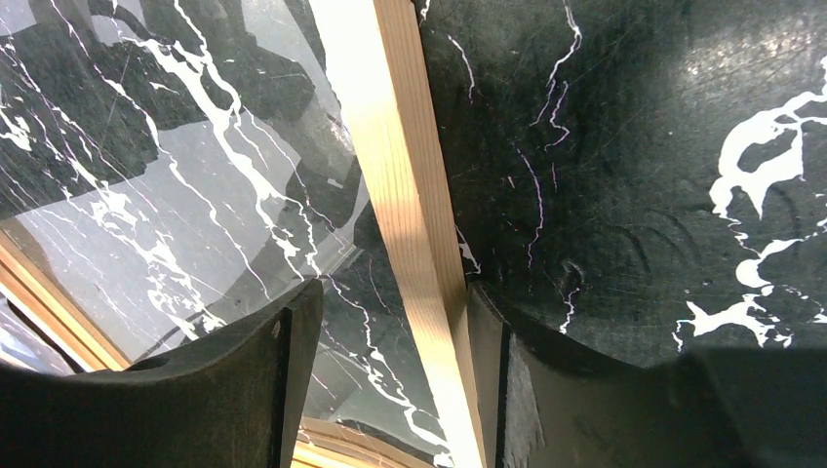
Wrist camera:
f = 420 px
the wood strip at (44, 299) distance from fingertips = 30.4 cm
